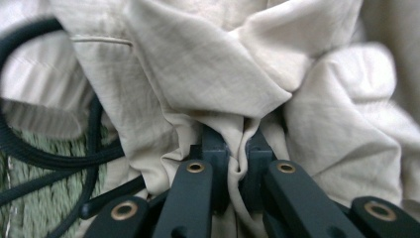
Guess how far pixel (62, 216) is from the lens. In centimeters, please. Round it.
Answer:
Approximately 15 cm.
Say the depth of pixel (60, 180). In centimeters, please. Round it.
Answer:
Approximately 15 cm.
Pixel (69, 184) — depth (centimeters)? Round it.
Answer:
Approximately 15 cm.
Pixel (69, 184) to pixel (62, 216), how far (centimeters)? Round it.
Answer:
Approximately 2 cm.
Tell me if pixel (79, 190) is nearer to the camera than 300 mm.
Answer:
Yep.
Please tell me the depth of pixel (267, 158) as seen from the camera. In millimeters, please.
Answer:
Approximately 76 mm.
